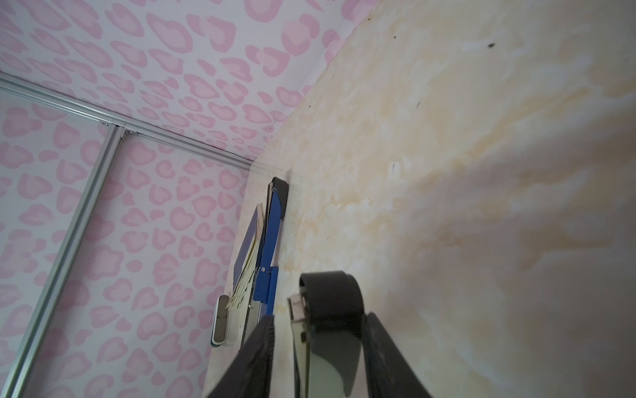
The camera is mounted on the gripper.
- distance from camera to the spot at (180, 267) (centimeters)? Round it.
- 71 cm
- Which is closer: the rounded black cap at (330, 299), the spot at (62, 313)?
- the rounded black cap at (330, 299)
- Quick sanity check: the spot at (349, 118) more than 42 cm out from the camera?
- no
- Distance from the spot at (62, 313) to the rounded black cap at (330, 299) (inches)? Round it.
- 33 in
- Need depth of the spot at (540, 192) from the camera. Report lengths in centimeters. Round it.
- 10 cm
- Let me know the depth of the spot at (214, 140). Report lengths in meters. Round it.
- 0.73 m
